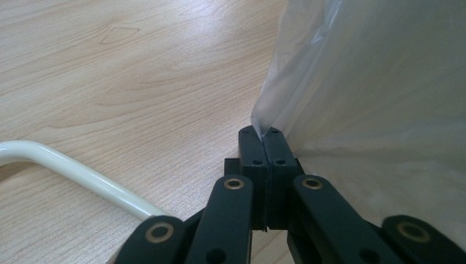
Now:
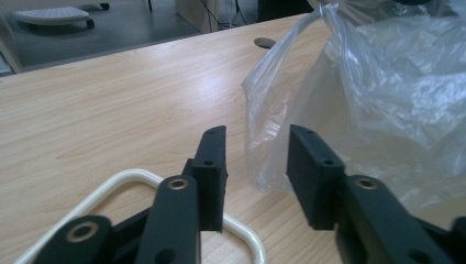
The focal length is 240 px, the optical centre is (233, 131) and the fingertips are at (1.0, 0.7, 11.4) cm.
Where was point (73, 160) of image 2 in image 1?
out of view
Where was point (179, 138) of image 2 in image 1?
[115, 77]
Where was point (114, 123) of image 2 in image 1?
[1, 54]
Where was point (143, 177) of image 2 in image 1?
[35, 156]
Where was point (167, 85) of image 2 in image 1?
out of view
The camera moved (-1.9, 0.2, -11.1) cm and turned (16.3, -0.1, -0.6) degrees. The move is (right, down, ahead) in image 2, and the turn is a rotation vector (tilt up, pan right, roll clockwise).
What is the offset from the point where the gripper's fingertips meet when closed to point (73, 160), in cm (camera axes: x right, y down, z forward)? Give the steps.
Same point in image 1: out of view, so can't triangulate
Estimated depth ≈ 24.5 cm
Right of the camera ≈ -16.6 cm
Down from the camera ≈ 2.9 cm
Offset = (right, down, depth) − fingertips = (-16.6, 2.9, 24.5) − (1.0, 0.7, 11.4) = (-17.6, 2.2, 13.1) cm
Between the fingers? no
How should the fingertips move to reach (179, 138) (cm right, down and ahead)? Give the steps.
Same point in image 1: (115, 77)
Lens distortion: small
Corrected for the turn = (115, 77) rotated by (-16.3, 0.1, 0.6) degrees = (118, 145)
Shift in x = 118 − 179 = -61 px
Pixels from centre = 118 − 233 = -115 px
Depth = (focal length × move right − pixels from centre × move ahead) ÷ shift = (240 × (-1.9) − (-115) × (-11.1)) ÷ (-61) = (-456 − 1276.5) ÷ (-61) = -1732.5 ÷ (-61) = 28.4 cm
Right of the camera = (x − centre x) × depth ÷ focal length = (179 − 233) × 28.4 ÷ 240 = -6.4 cm
Down from the camera = (y − centre y) × depth ÷ focal length = (138 − 131) × 28.4 ÷ 240 = 0.8 cm
Offset = (right, down, depth) − fingertips = (-6.4, 0.8, 28.4) − (1.0, 0.7, 11.4) = (-7.4, 0.1, 17.0) cm
Between the fingers? no
